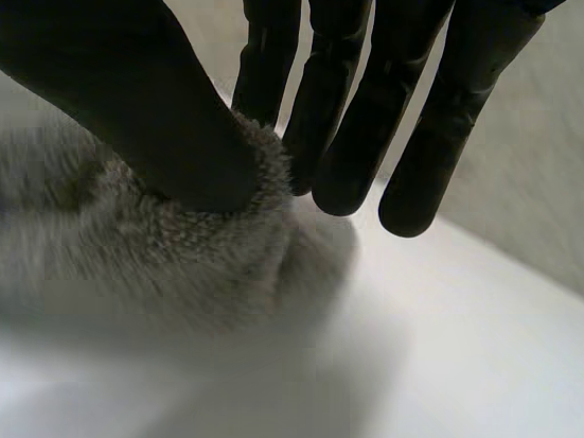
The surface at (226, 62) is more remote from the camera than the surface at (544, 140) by 20.6 cm.
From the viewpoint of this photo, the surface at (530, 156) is 53.2 cm away.
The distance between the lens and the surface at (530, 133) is 52.8 cm.
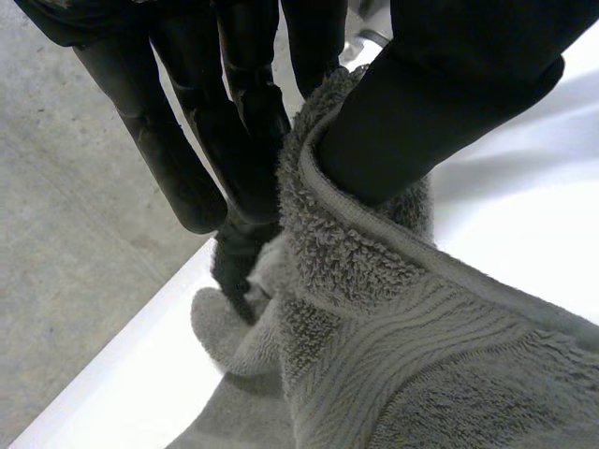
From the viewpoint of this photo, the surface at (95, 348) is 75.2 cm away.
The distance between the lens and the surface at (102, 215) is 77.3 cm.
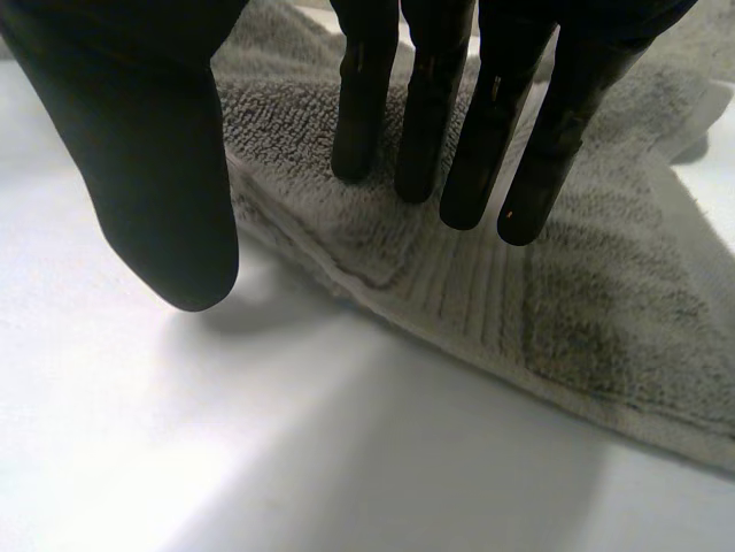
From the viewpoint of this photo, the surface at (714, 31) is 50.6 cm away.
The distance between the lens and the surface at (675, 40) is 53.0 cm.
